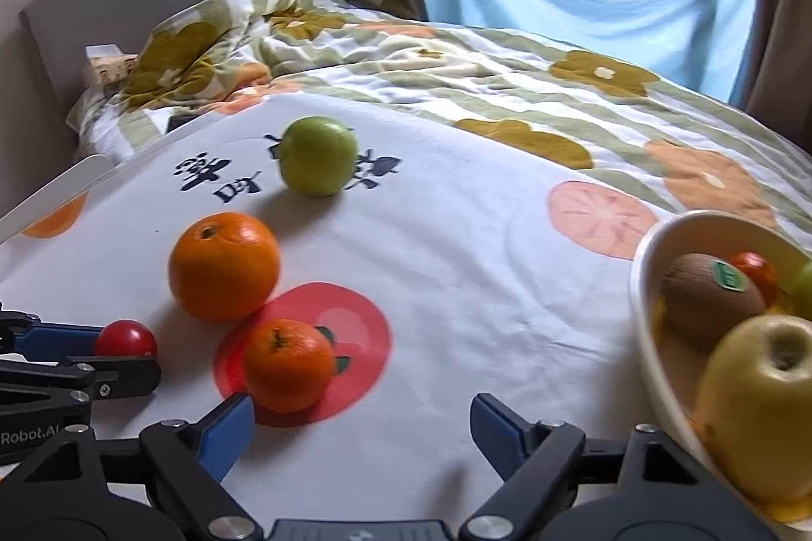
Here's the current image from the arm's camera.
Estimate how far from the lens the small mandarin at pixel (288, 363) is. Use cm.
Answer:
16.3 centimetres.
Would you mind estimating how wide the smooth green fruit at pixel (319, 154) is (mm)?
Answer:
52 millimetres.
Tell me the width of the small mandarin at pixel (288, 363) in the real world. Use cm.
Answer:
3.7 centimetres.
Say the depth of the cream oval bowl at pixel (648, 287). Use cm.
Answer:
17.1 centimetres.
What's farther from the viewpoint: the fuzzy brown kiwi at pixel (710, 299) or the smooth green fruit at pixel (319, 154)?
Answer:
The smooth green fruit.
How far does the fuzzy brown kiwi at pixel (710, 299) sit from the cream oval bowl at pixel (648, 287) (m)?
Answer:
0.032 metres.
